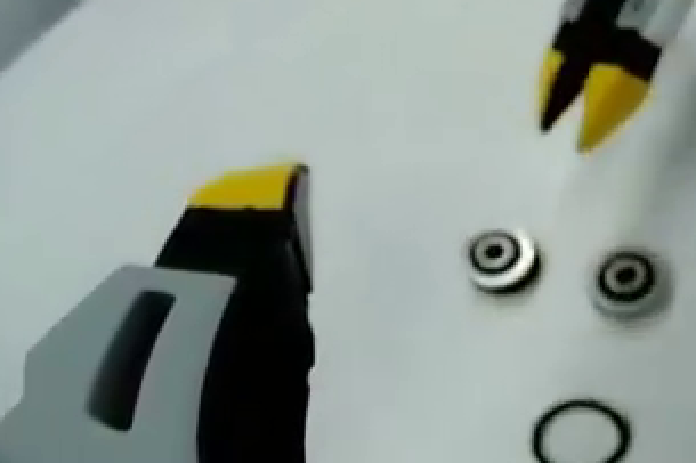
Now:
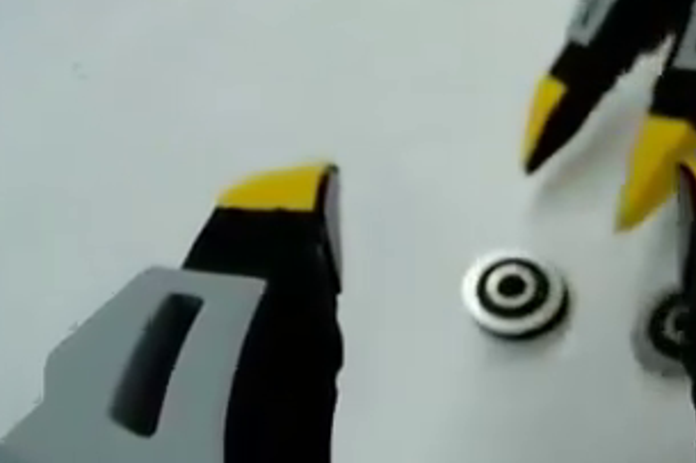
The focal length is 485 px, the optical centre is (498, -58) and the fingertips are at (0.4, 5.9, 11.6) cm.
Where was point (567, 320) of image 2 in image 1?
[541, 274]
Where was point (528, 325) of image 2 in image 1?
[510, 279]
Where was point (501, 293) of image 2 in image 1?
[487, 256]
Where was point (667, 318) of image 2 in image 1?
[610, 269]
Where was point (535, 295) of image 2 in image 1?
[512, 257]
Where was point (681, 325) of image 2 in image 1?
[623, 271]
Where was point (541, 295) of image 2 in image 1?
[517, 257]
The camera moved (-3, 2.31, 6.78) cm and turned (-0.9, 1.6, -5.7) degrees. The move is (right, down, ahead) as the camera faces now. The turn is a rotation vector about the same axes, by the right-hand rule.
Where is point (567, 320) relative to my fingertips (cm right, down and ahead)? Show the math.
Same point in image 1: (541, 274)
Lens distortion: too large to triangulate
Depth: about 16.0 cm
Right of the camera: about 2.9 cm
Down from the camera: about 16.2 cm
From the fingertips = (right, down, depth) - fingertips = (2.9, 16.2, 16.0) - (0.4, 5.9, 11.6) = (2.5, 10.3, 4.4) cm
Is that point where the fingertips would close? no
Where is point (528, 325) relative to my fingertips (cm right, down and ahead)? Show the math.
Same point in image 1: (510, 279)
Lens distortion: too large to triangulate
Depth: about 14.7 cm
Right of the camera: about 1.2 cm
Down from the camera: about 15.1 cm
From the fingertips = (right, down, depth) - fingertips = (1.2, 15.1, 14.7) - (0.4, 5.9, 11.6) = (0.8, 9.2, 3.1) cm
Is that point where the fingertips would close? no
